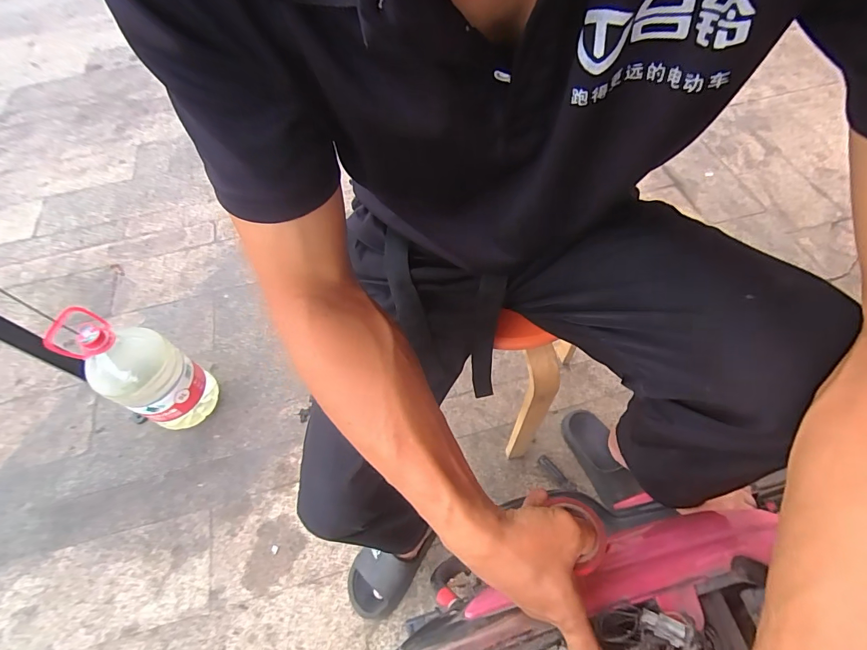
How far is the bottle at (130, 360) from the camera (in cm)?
89.0
